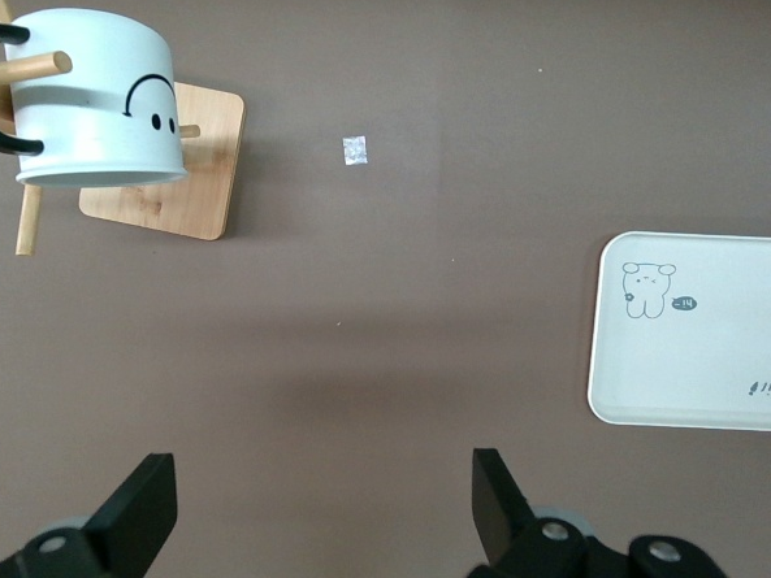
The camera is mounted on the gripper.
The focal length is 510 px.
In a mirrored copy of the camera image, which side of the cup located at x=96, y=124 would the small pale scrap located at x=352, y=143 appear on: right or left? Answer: Left
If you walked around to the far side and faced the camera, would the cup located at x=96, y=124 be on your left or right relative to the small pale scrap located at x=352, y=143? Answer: Right
